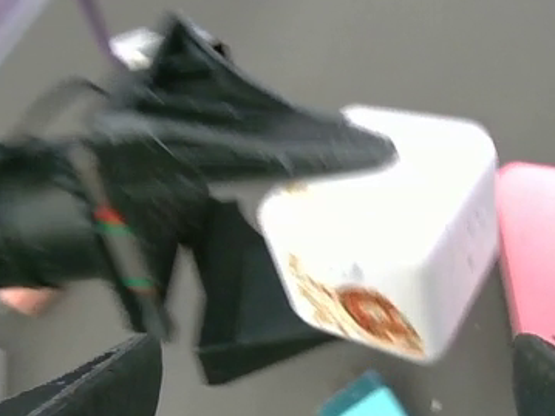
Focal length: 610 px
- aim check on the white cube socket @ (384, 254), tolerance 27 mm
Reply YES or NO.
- YES
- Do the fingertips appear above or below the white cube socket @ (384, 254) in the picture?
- below
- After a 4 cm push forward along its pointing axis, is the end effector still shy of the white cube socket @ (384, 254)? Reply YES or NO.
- NO
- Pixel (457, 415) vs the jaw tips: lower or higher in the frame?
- lower
